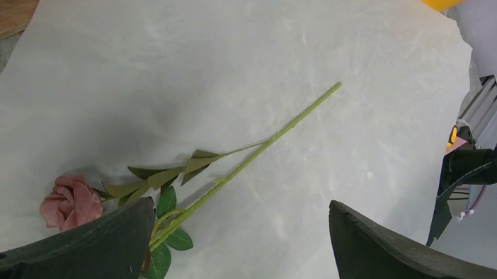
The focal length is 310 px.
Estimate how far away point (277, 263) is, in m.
0.357
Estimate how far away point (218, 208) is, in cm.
31.9
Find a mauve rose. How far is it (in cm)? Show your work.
Position in the image: (71, 207)
Edges: (40, 213), (94, 191)
Apparent span = sqrt((94 - 40)**2 + (213 - 191)**2) = 58 px
Actual span ~ 4.1 cm
Distance = focal length * actual span / apparent span = 310 * 4.1 / 58 = 21.9 cm
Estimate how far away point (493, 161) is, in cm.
47.8
